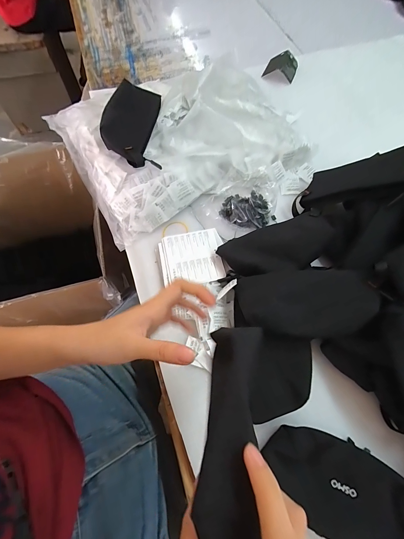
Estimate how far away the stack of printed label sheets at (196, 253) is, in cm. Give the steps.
Edges: (162, 276), (226, 266)
Physical size ≈ 11.3 cm
Apparent size = √((226 − 162)² + (276 − 266)²) = 65 px
Focal length ≈ 270 px
Distance = focal length × physical size / apparent size = 270 × 11.3 / 65 = 46.9 cm
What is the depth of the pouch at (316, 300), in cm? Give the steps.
Edges: (239, 308), (380, 300)
Physical size ≈ 19.8 cm
Apparent size = √((380 − 239)² + (308 − 300)²) = 141 px
Distance = focal length × physical size / apparent size = 270 × 19.8 / 141 = 37.9 cm
